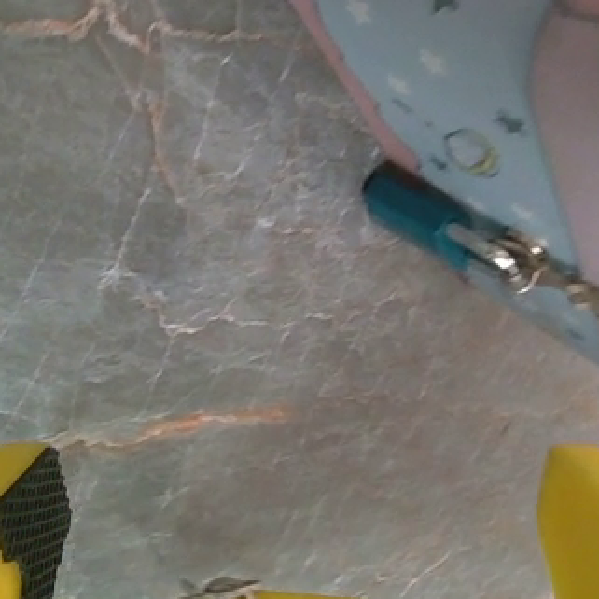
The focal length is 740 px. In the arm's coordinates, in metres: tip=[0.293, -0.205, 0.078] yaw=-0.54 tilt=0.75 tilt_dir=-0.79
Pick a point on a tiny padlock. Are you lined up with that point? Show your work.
Tiny padlock: pixel (458, 234)
Spot straight below the gripper: (51, 240)
Offset right in the image: about 0.083 m
Offset up in the image: about -0.026 m
Image right, in the arm's axes = (cos(yaw), sin(yaw)) = (cos(-0.54), sin(-0.54)) = (0.858, -0.514)
Image up, in the arm's axes = (-sin(yaw), cos(yaw)) = (0.514, 0.858)
Move = offset right * image right + offset up * image up = 0.083 * (0.858, -0.514) + (-0.026) * (0.514, 0.858) = (0.058, -0.065) m
New position = tip + move = (0.293, -0.205) + (0.058, -0.065) = (0.351, -0.270) m
Length of the move = sqrt(0.058^2 + (-0.065)^2) = 0.087 m
Lined up (within 0.02 m)? 0.087 >= 0.02, so no
